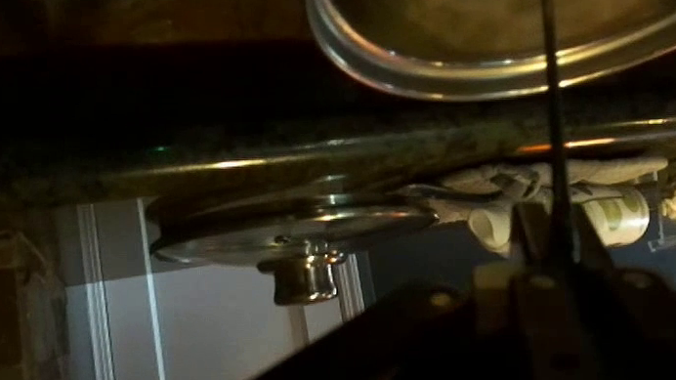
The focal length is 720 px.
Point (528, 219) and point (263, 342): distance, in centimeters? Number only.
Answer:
194.1
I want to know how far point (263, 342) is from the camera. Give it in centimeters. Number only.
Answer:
203.4
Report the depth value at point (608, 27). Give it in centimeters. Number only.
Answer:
29.5
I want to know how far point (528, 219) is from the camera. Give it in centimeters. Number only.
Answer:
15.4
